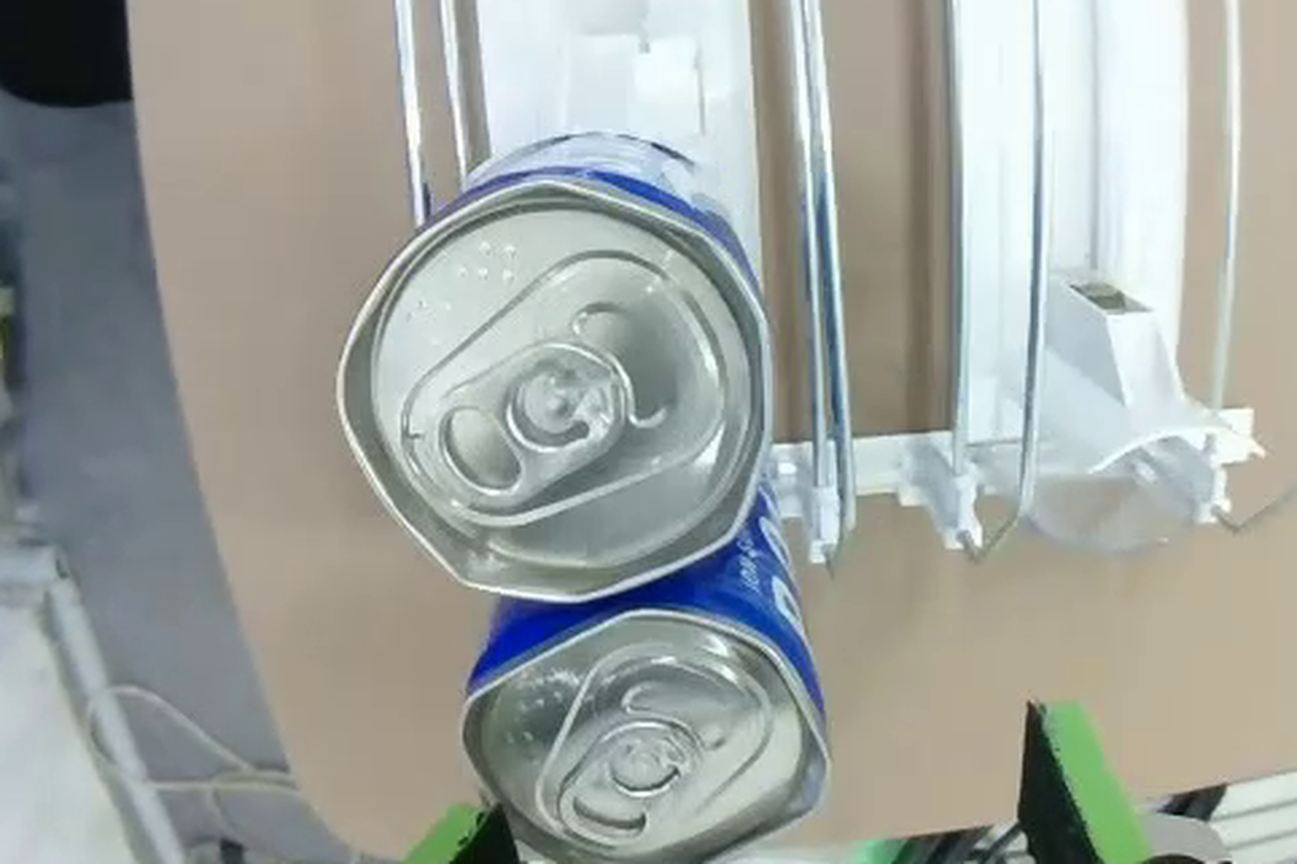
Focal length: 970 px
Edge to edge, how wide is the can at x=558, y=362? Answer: Close to 5.1 cm.
